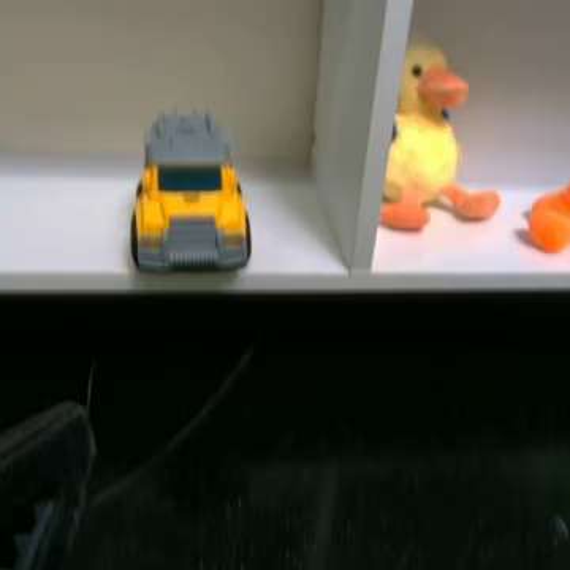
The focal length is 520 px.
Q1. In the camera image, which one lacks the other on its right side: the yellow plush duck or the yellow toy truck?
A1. the yellow plush duck

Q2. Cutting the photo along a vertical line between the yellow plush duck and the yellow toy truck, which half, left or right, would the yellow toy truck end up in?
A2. left

